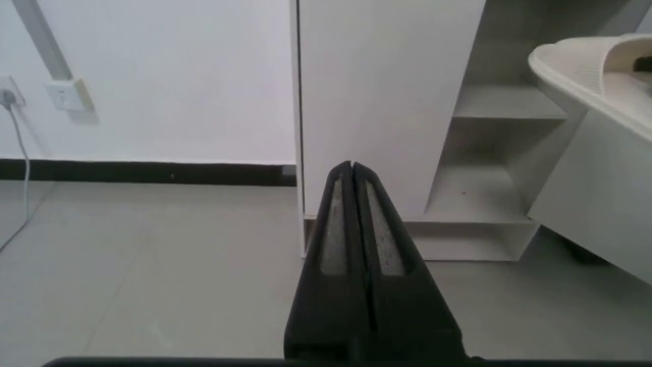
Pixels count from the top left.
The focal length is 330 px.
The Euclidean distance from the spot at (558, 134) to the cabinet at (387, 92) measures 0.322 meters.
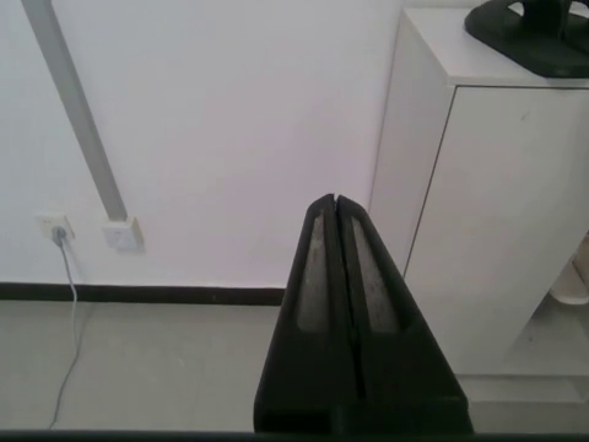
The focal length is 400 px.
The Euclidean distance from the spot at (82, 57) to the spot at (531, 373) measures 0.988 meters.
